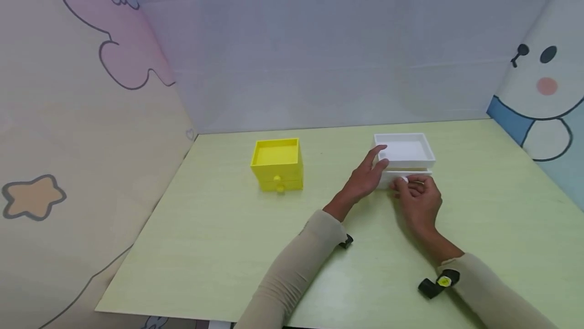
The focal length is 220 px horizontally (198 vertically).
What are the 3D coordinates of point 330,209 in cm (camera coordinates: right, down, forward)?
(7.3, 9.6, 42.1)

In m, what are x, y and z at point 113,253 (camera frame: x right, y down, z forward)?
(-0.406, 0.221, 0.490)

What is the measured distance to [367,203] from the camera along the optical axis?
527mm

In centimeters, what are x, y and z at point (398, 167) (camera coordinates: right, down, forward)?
(22.0, 0.8, 45.6)

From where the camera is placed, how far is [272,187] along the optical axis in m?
0.558

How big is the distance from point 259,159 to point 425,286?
1.384ft

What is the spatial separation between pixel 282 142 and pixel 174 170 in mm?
385

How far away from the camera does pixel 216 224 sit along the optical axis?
0.544 m

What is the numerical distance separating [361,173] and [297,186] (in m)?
0.186

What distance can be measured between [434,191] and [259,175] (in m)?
0.375

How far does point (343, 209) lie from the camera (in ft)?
1.376

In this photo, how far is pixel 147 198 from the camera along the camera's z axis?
1.881 feet

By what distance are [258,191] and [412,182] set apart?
1.241ft

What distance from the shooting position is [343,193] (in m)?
0.433

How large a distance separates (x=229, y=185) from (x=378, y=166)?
404 millimetres

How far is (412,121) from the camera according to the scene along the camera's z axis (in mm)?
675

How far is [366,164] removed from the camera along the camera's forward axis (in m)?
0.468

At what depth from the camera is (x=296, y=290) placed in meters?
0.366
